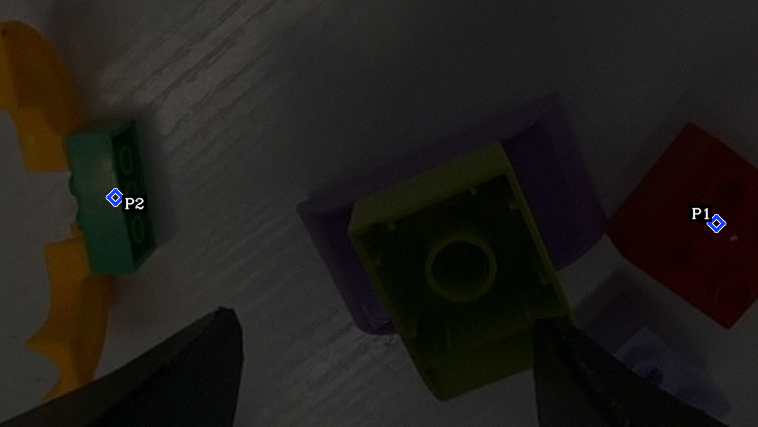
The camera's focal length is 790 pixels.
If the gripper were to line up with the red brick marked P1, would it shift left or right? Right, judging by the image.
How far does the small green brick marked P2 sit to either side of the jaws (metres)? Roughly 0.06 m to the left.
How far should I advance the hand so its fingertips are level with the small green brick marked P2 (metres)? 0.03 m along the approach axis.
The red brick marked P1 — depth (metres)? Estimated at 0.16 m.
